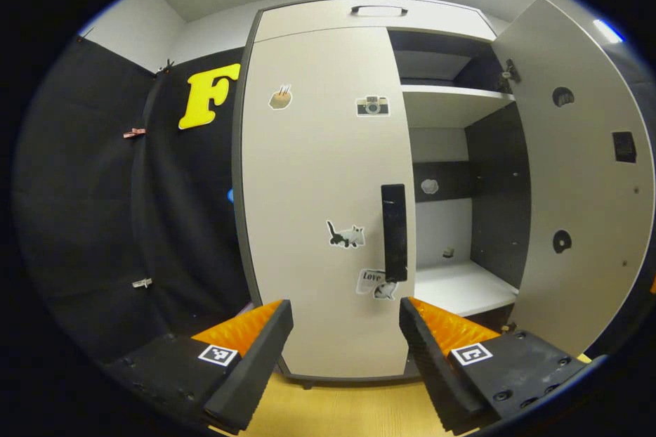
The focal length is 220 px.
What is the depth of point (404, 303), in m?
0.13
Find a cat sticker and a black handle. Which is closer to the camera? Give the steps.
Cat sticker: at (350, 237), depth ≈ 31.2 cm
Black handle: at (391, 191), depth ≈ 26.8 cm
Comparison: 26.8 < 31.2
Closer: black handle
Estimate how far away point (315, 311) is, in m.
0.32
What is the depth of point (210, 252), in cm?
73.0
